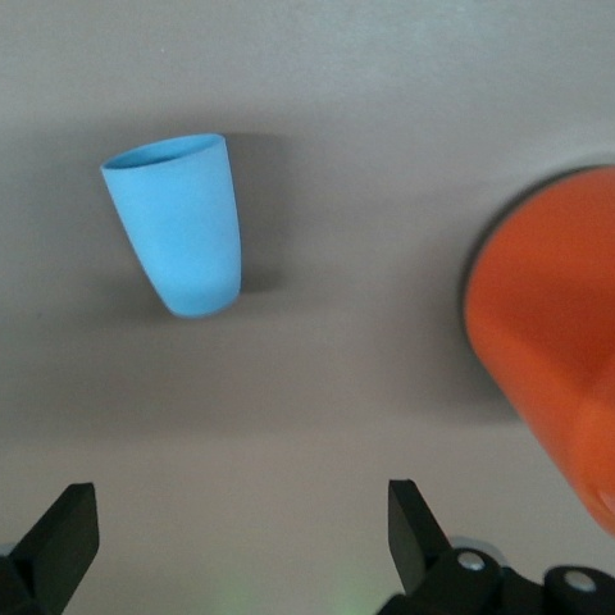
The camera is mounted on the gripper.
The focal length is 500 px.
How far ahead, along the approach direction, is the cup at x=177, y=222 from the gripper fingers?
roughly 152 mm
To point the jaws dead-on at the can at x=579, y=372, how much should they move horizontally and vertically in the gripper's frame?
right by 153 mm, then up by 23 mm
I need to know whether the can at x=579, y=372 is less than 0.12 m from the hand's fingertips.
no
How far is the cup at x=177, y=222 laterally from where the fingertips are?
left by 48 mm
